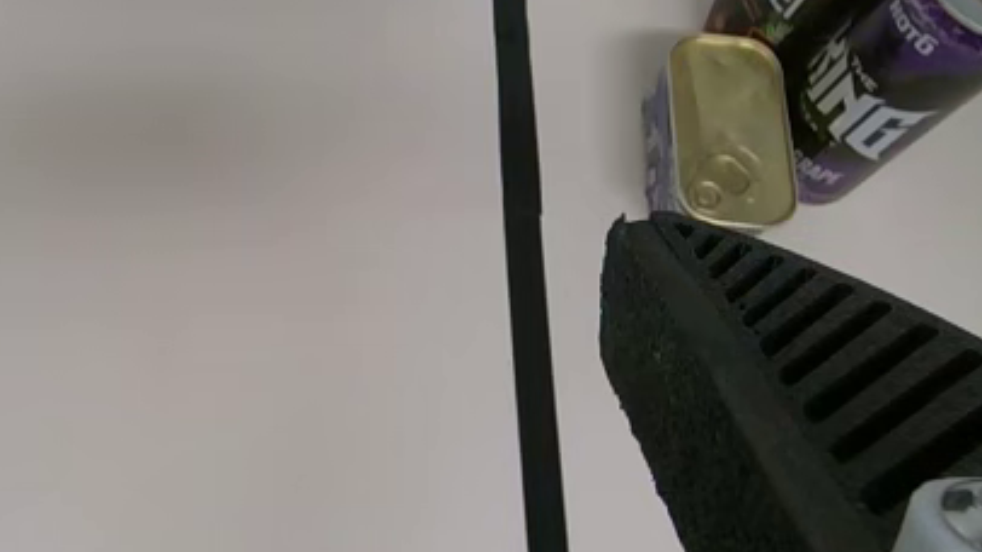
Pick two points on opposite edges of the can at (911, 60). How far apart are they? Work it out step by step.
Physical size ≈ 5.4 cm
Opposite edges: (873, 10), (951, 113)
Size in the image = √((951 - 873)² + (113 - 10)²) = 129 px
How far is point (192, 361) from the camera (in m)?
0.432
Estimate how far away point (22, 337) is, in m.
0.433
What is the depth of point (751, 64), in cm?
45.6
